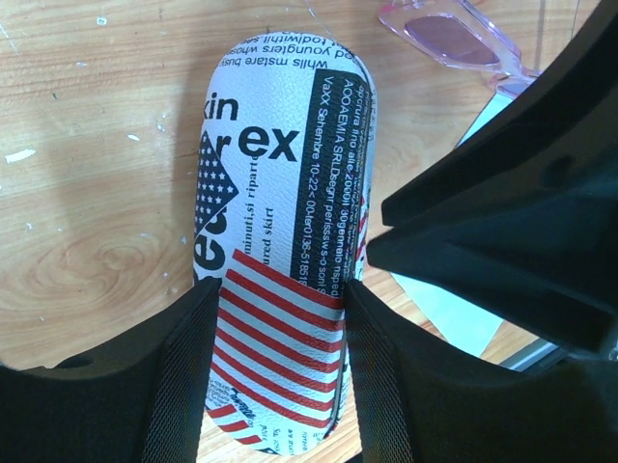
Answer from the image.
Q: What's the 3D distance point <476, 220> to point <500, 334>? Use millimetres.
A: 227 millimetres
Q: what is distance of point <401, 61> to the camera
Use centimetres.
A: 21.4 centimetres
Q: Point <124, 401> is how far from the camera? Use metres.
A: 0.058 metres
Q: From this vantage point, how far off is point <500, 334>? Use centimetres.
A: 31.7 centimetres
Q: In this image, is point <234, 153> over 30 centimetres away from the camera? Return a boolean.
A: False
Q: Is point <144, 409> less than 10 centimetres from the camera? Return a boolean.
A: True
